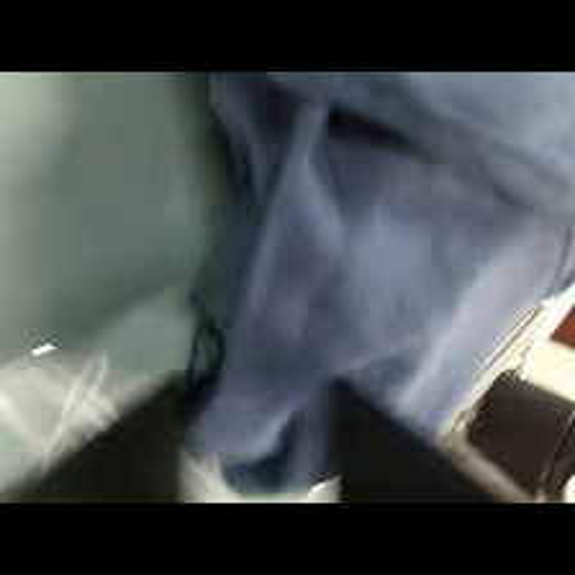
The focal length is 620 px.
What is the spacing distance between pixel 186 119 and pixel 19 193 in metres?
0.052

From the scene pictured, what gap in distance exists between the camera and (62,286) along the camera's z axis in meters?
0.157

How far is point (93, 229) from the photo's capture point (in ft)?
0.521

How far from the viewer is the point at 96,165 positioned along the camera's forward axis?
15.3 centimetres

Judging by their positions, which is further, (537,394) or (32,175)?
(537,394)

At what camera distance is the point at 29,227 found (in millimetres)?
144

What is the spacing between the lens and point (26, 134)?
136 millimetres

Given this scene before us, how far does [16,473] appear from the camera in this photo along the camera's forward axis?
0.169 m

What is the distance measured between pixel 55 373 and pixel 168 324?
0.041 meters

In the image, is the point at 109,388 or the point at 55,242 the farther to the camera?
the point at 109,388

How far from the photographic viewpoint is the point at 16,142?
0.441 feet

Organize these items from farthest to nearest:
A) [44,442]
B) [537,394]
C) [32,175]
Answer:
1. [537,394]
2. [44,442]
3. [32,175]

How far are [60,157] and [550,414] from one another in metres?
0.489

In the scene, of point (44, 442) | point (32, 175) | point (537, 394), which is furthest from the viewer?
point (537, 394)

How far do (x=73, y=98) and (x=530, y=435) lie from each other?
0.486 meters

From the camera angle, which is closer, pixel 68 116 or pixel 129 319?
pixel 68 116

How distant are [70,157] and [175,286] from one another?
0.186ft

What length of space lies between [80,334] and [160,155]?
0.054 meters

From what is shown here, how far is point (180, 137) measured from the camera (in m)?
0.172

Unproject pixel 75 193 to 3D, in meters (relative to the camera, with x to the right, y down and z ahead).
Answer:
(-0.047, -0.025, 0.151)

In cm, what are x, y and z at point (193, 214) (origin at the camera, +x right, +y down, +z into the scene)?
(-2.2, -2.5, 18.5)

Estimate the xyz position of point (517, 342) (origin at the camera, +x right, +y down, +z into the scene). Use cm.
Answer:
(26.5, 4.8, 65.6)

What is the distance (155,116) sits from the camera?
0.162 metres
